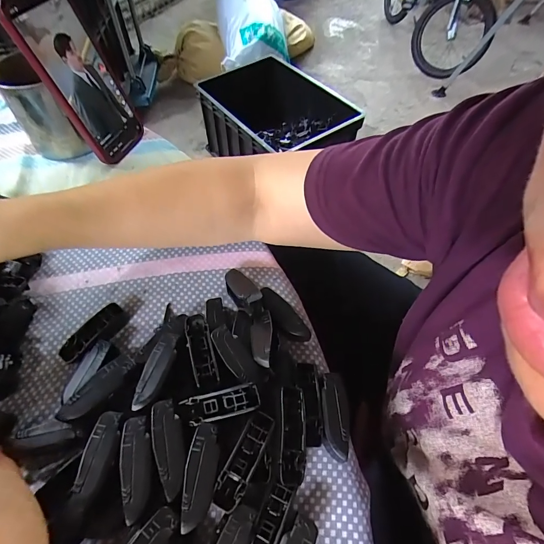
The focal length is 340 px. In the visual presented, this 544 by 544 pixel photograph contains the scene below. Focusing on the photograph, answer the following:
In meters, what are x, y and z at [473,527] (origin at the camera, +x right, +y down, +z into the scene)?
(0.115, 0.147, 0.202)

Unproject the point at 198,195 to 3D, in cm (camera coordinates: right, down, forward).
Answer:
(-5.9, -6.0, 26.8)

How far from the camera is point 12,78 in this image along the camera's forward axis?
14.57 inches

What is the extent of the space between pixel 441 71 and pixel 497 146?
2321 millimetres

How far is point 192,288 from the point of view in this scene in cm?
30.1

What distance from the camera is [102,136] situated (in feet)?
1.235

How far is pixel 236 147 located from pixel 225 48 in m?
1.194

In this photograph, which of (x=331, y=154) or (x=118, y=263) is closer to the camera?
(x=331, y=154)

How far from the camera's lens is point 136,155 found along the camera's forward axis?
40.5 centimetres

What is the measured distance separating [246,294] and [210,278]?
0.187 feet

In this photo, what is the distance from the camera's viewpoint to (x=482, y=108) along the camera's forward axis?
0.209 m

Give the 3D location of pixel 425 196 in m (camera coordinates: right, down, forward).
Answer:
(0.095, -0.047, 0.219)

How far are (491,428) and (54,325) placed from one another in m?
0.334

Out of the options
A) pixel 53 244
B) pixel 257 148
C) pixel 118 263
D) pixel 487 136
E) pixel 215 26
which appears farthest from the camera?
pixel 215 26

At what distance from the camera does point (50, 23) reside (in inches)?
12.47

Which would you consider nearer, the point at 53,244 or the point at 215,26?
the point at 53,244

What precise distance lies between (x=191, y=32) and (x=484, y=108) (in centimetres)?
225.2

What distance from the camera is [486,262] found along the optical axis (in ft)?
0.724

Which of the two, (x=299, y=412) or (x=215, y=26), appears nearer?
(x=299, y=412)

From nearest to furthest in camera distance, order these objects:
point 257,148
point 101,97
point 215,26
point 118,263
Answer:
point 118,263
point 101,97
point 257,148
point 215,26

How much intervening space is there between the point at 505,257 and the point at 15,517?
301 mm

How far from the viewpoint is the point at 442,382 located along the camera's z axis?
26.2cm

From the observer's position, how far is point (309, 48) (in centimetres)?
229.5
